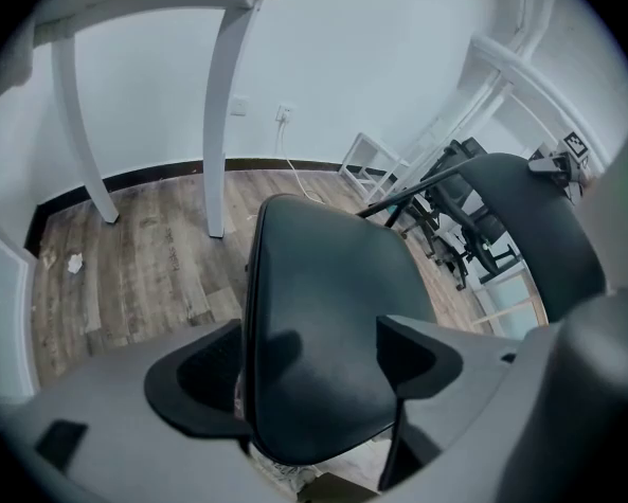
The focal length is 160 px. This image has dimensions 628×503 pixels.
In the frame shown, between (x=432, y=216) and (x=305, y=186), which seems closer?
(x=305, y=186)

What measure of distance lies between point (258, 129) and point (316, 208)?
2.494ft

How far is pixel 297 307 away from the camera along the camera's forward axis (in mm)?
173

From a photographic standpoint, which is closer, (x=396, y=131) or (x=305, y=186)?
(x=305, y=186)

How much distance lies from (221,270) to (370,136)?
1.44m

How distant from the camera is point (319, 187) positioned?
111.3 centimetres

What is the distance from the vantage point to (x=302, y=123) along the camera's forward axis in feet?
2.61

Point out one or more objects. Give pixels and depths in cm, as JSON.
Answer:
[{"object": "seat", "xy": [323, 313], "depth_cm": 18.3}]

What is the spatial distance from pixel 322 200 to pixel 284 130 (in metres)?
0.50

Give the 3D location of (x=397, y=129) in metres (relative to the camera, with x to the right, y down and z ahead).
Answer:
(0.869, -1.240, 1.276)

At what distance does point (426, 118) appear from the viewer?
1284 mm

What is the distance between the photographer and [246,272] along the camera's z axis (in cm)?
57.8

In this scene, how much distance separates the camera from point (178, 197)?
586mm

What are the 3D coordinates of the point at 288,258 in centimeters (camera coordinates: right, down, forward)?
(-3.3, 1.0, 20.2)

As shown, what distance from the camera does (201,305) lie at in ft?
1.48

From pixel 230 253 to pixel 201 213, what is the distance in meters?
0.25

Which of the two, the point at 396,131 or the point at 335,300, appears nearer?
the point at 335,300

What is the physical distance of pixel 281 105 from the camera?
631 mm
